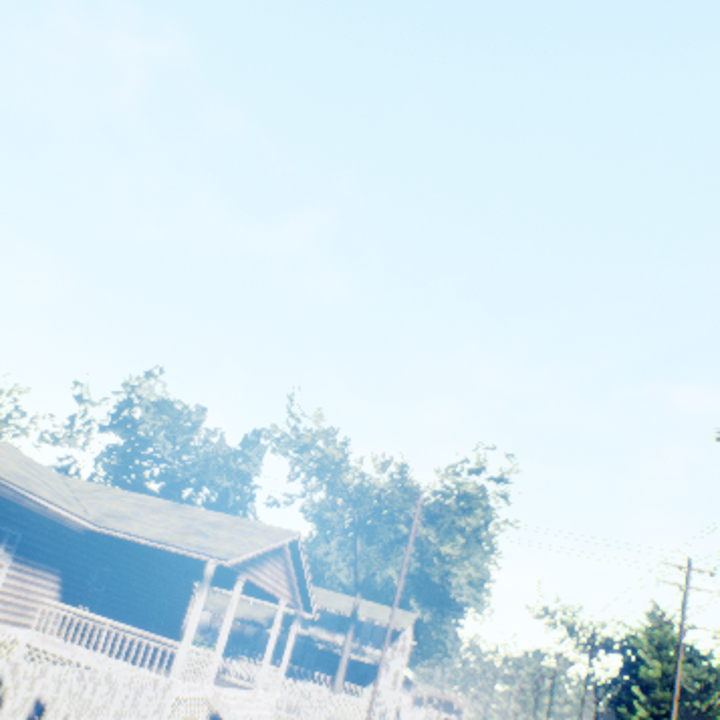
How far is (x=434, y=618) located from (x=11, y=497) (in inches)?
2556

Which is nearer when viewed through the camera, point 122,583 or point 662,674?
point 122,583

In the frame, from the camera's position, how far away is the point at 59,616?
17.9 m

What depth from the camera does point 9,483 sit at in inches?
548

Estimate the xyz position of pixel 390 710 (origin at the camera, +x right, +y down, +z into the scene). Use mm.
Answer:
(2338, 27654, 48171)

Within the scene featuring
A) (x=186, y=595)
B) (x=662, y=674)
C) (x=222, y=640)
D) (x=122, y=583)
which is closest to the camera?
(x=222, y=640)

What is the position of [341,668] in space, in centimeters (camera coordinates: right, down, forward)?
(-127, 2136, 4217)

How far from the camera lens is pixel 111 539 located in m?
20.2

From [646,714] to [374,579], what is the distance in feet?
94.6

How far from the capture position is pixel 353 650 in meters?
55.0

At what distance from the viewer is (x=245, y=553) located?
17350mm

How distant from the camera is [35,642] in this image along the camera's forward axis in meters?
16.5

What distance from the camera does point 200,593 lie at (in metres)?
16.5

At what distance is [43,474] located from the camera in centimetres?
2022

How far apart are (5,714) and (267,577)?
13070mm

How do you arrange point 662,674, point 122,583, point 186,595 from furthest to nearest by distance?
point 662,674, point 186,595, point 122,583

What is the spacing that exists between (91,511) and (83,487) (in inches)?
181

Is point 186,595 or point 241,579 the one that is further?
point 186,595

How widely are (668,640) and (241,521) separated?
62075 millimetres

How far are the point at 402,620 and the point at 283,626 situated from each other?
11541 millimetres

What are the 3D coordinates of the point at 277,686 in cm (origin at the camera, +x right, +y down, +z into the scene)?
(-329, 1317, 2408)

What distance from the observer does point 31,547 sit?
54.0ft

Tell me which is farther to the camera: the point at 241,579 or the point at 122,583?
the point at 122,583
